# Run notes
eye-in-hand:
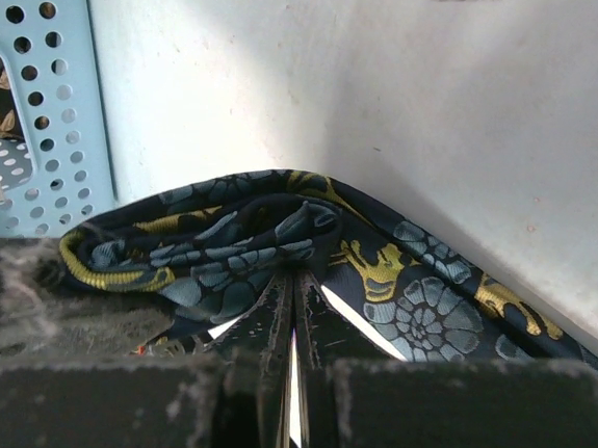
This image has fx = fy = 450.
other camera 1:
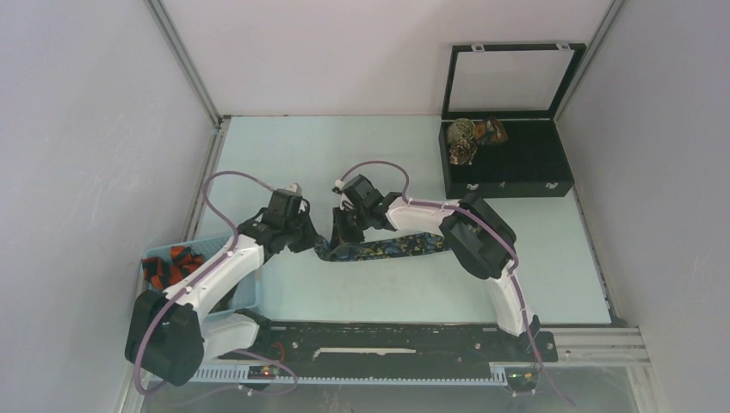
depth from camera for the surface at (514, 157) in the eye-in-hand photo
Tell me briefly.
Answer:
The depth is 11.2cm.
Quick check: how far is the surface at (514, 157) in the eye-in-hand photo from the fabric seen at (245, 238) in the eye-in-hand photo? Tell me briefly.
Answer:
~7.5cm
